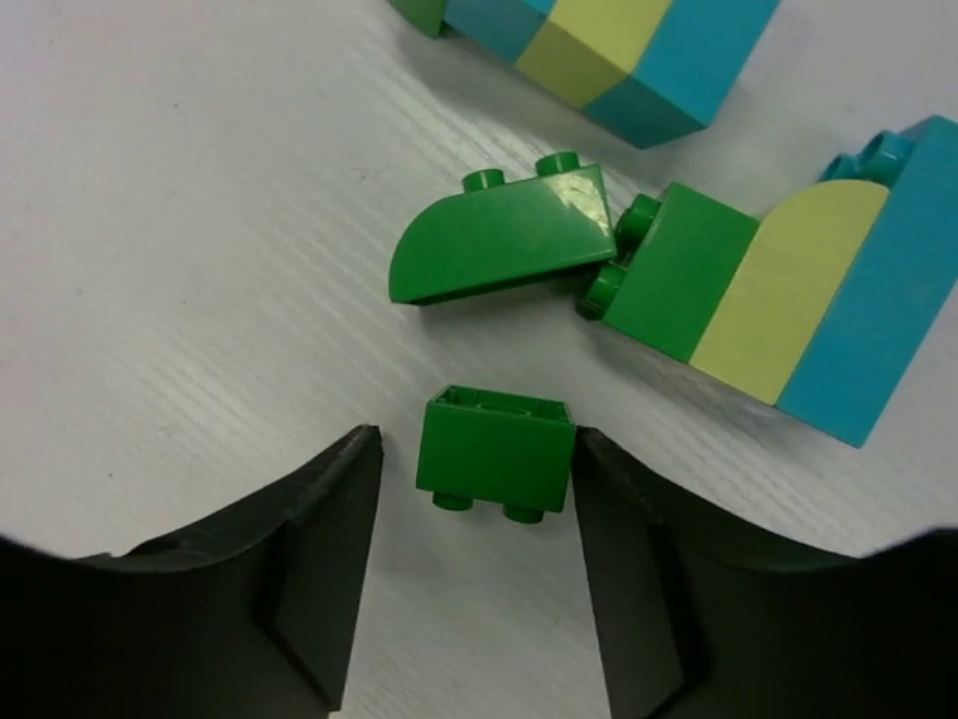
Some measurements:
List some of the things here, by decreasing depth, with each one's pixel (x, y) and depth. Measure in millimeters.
multicolored toy block stack: [816, 309]; 112 mm
multicolored toy block stack: [651, 72]; 109 mm

